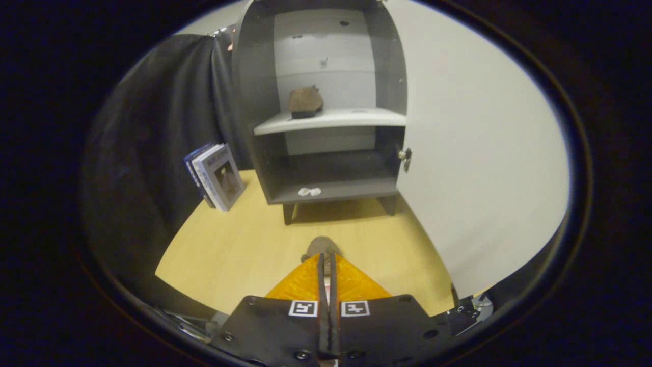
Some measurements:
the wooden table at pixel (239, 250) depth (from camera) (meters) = 0.346
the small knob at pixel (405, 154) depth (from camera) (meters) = 0.324
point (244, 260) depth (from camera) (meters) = 0.320
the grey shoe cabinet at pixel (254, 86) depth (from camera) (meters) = 0.281
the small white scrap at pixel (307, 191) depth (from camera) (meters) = 0.382
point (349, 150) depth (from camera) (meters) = 0.593
